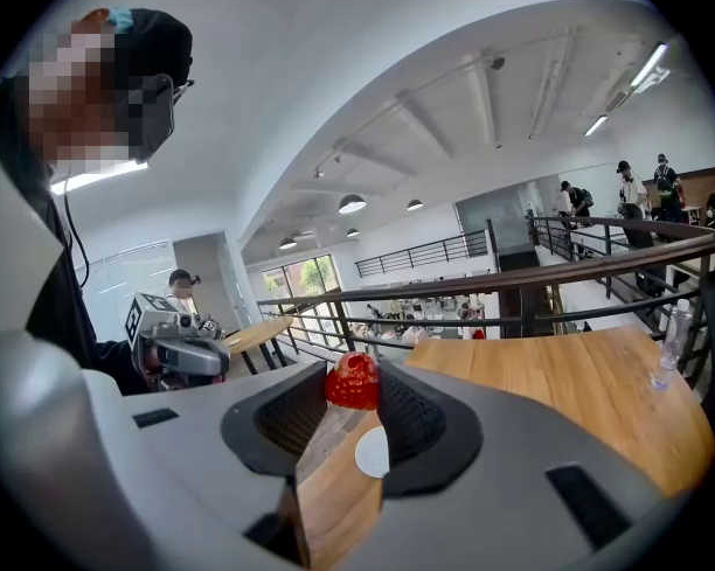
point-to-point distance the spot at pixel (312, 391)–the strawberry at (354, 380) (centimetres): 2.7
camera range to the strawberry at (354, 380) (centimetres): 10.4
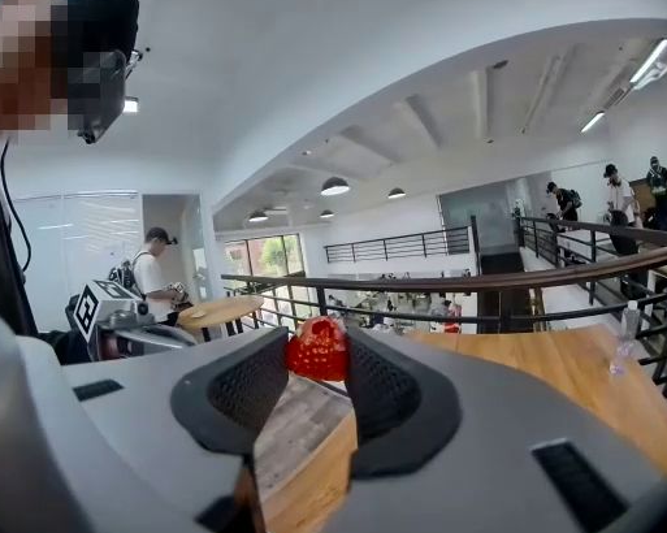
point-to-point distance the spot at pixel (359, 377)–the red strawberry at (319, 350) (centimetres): 2.6
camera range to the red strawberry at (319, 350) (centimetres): 10.6
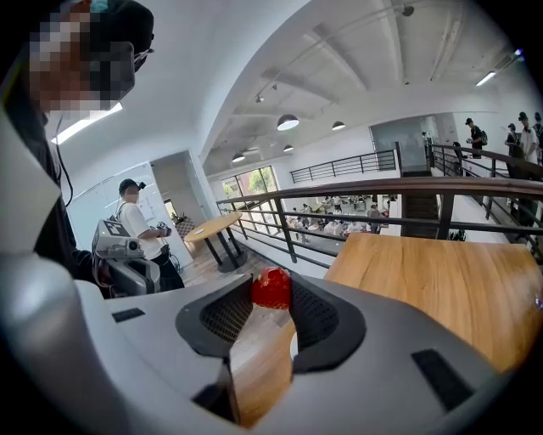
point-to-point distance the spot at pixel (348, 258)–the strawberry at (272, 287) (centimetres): 53.1
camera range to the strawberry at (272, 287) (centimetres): 10.3
